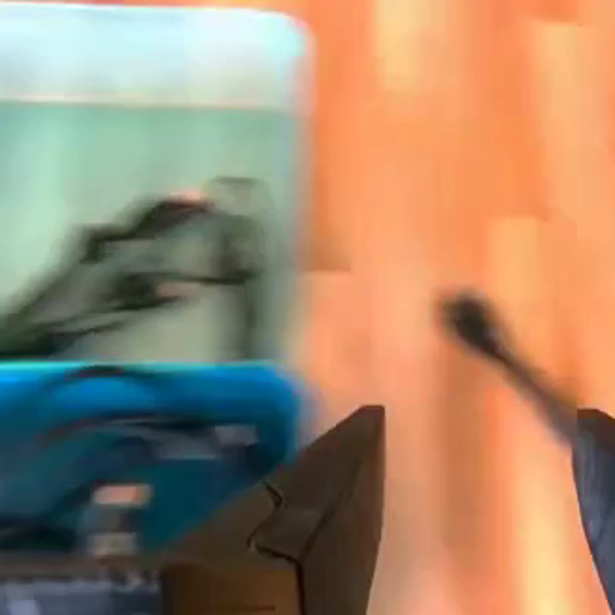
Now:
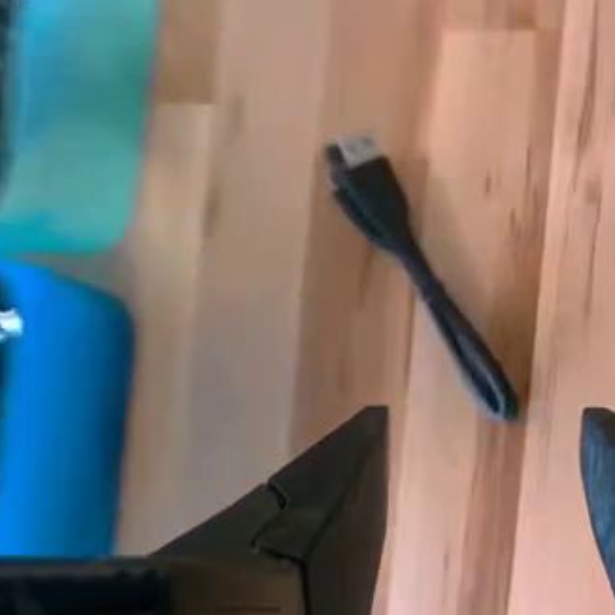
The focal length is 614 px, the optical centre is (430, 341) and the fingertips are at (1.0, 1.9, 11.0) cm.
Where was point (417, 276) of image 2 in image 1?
[501, 370]
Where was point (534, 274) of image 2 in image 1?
[575, 361]
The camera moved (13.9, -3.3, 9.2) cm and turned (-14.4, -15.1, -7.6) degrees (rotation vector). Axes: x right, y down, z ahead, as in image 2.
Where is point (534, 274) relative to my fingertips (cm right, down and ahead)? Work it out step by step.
Match in image 1: (575, 361)
Lens distortion: small
Without the rotation = (575, 361) rotated by (14.4, 15.1, 7.6) degrees = (774, 231)
Disparity in x = 774 − 534 = 240 px
Pixels from centre = 774 − 430 = 344 px
Depth = (focal length × move right − pixels from centre × move ahead) ÷ disparity = (614 × 13.9 − 344 × 9.2) ÷ 240 = (8534.6 − 3164.8) ÷ 240 = 5369.8 ÷ 240 = 22.4 cm
Right of the camera = (x − centre x) × depth ÷ focal length = (534 − 430) × 22.4 ÷ 614 = 3.8 cm
Down from the camera = (y − centre y) × depth ÷ focal length = (274 − 341) × 22.4 ÷ 614 = -2.4 cm
From the fingertips = (right, down, depth) − fingertips = (3.8, -2.4, 22.4) − (1.0, 1.9, 11.0) = (2.8, -4.3, 11.4) cm
Is that point where the fingertips would close? no
